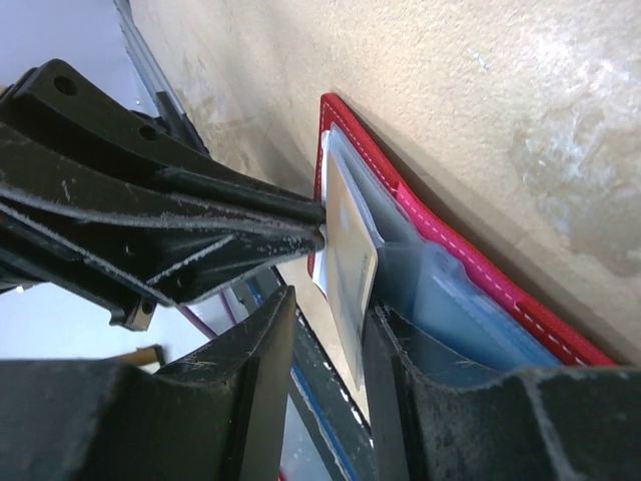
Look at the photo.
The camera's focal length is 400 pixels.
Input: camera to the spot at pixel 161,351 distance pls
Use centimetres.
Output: 238.5 centimeters.
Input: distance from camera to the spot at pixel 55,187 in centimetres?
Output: Roughly 12.9 centimeters from the viewpoint.
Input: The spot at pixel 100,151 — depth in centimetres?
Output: Maybe 14.9 centimeters.
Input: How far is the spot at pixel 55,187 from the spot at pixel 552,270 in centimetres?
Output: Around 14.9 centimeters.
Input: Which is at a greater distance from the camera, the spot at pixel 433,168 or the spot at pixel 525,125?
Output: The spot at pixel 433,168.
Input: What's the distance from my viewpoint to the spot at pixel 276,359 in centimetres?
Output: The camera is 10.0 centimeters from the spot at pixel 276,359.
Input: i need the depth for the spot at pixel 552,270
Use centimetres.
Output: Roughly 8.9 centimeters.
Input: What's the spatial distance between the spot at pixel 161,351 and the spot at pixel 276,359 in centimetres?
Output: It comes to 256.7 centimeters.
